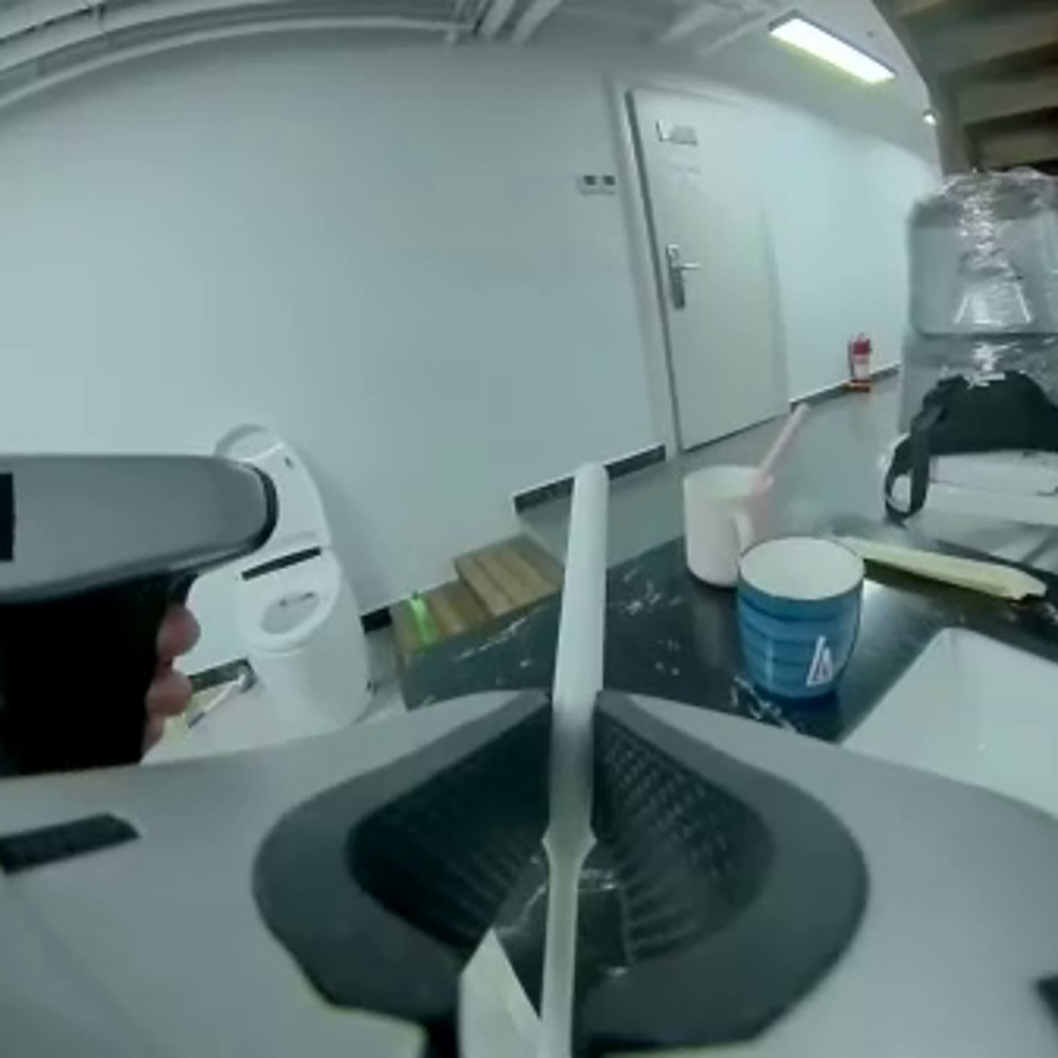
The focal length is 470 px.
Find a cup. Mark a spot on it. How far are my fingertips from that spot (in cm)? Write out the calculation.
Where the fingertips would meet: at (549, 686), depth ≈ 10.7 cm
Cup: at (723, 500), depth ≈ 39.1 cm
Ahead = object depth − fingertip depth = 39.1 − 10.7 = 28.4 cm
Right of the fingertips ≈ 13.0 cm
Down from the fingertips ≈ -2.1 cm
Distance = √(ahead² + right² + down²) = √(28.4² + 13.0² + (-2.1)²) = 31.3 cm
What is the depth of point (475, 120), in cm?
181.0
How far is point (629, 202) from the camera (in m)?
2.226
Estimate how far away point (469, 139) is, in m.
1.818
